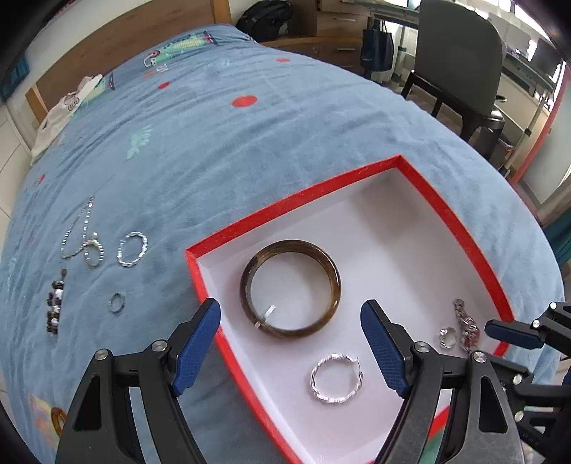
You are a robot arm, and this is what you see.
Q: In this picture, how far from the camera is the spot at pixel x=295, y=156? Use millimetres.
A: 233 millimetres
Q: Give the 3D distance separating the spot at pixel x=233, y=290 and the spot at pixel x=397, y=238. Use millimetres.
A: 148 millimetres
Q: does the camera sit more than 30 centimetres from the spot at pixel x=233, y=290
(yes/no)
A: No
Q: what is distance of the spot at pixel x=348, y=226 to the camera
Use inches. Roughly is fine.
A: 7 inches
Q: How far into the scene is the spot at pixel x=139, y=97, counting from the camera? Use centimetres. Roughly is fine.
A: 43 centimetres
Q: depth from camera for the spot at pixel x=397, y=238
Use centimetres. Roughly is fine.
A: 18 centimetres
